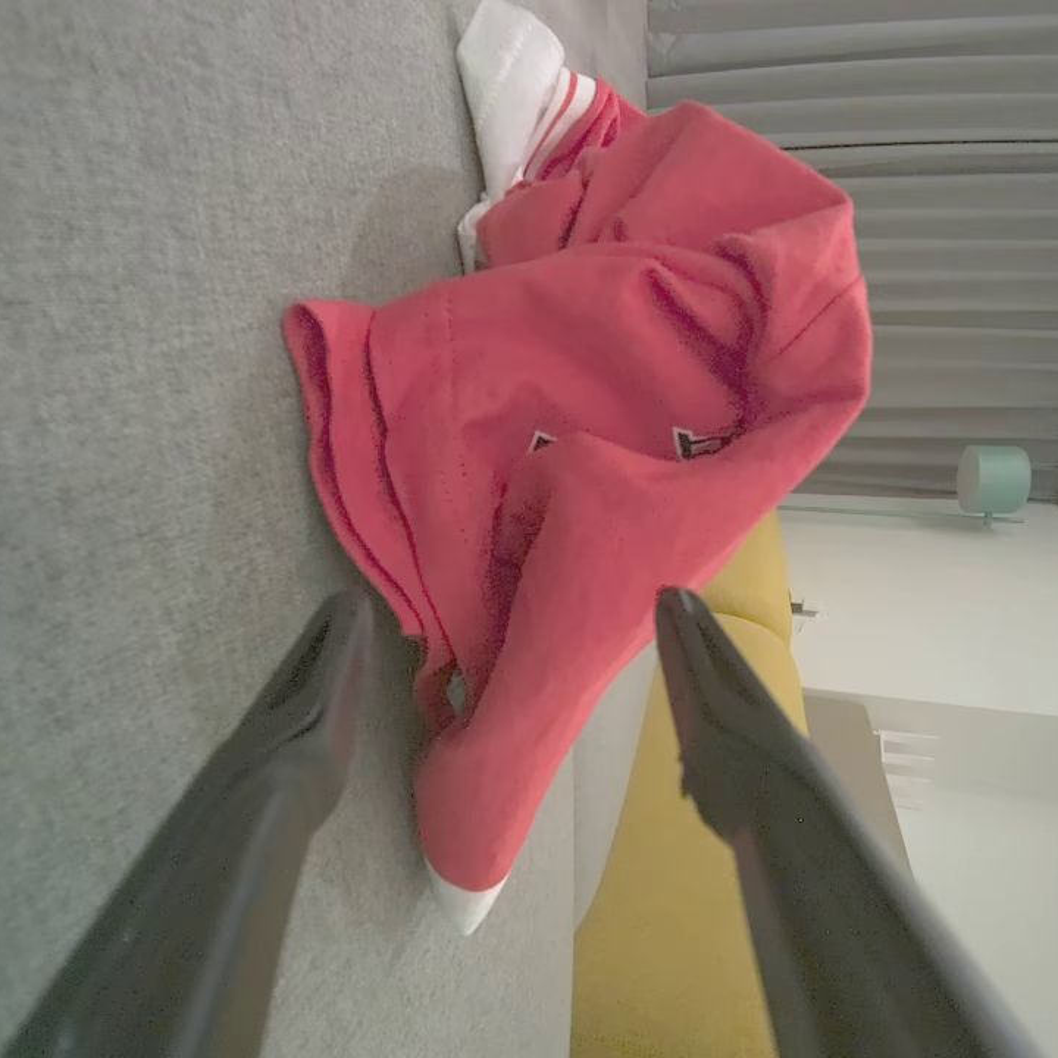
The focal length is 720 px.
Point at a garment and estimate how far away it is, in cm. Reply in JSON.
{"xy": [600, 397], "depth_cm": 15.5}
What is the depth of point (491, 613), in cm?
15.5
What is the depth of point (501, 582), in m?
0.157
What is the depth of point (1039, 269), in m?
3.033
